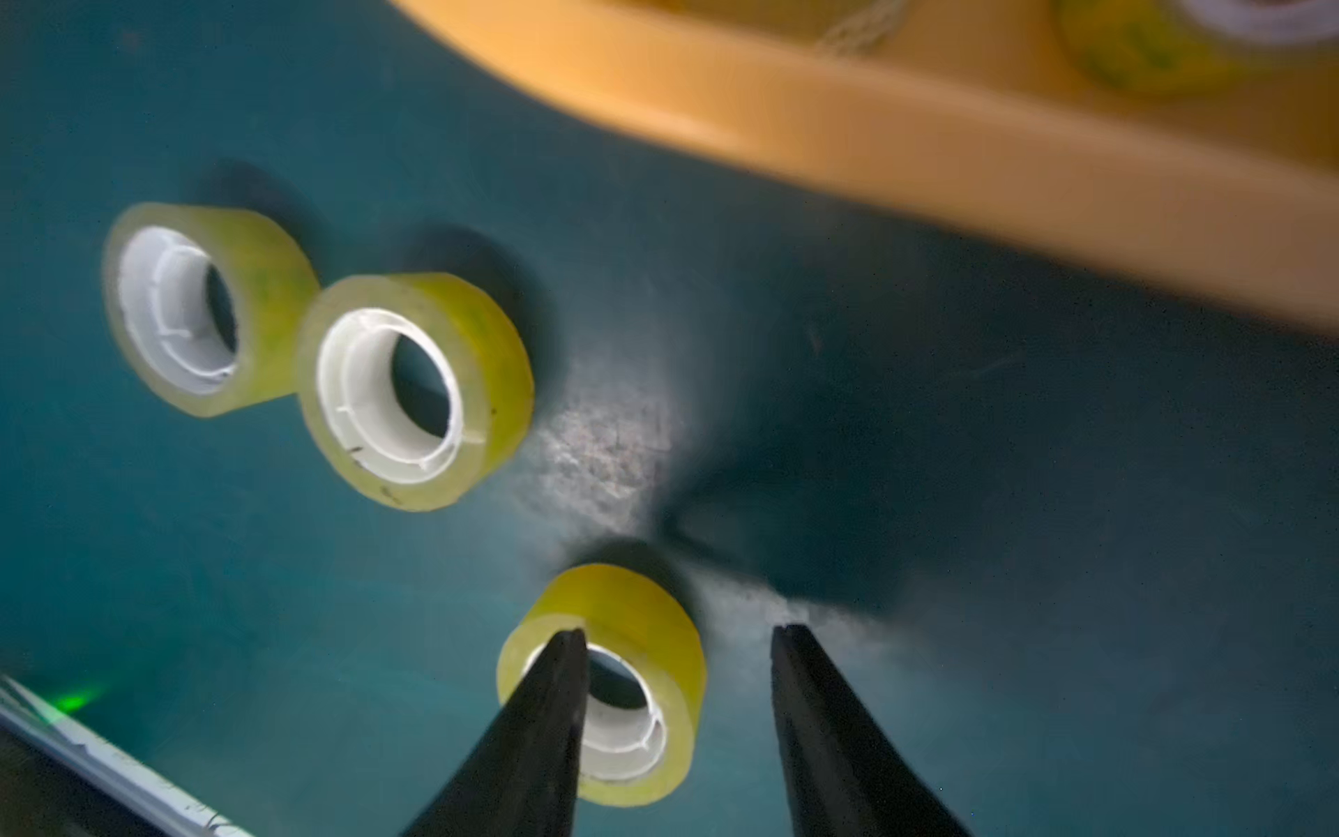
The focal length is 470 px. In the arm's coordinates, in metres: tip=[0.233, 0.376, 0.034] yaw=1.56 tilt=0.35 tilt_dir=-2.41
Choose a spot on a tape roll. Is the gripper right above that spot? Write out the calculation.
Tape roll: at (164, 242)
Going straight down, the gripper lands at: (678, 644)
Offset right in the image ≈ -0.122 m
Offset up in the image ≈ 0.080 m
Image right, in the arm's axes = (cos(yaw), sin(yaw)) = (cos(1.56), sin(1.56)) = (0.011, 1.000)
Image up, in the arm's axes = (-sin(yaw), cos(yaw)) = (-1.000, 0.011)
Move = offset right · image right + offset up · image up = -0.122 · (0.011, 1.000) + 0.080 · (-1.000, 0.011) = (-0.081, -0.121) m
Target = tip + move = (0.233, 0.376) + (-0.081, -0.121) = (0.152, 0.255) m
Length of the move = √((-0.081)² + (-0.121)²) = 0.146 m
Lined up (within 0.02 m)? 0.146 ≥ 0.02, so no
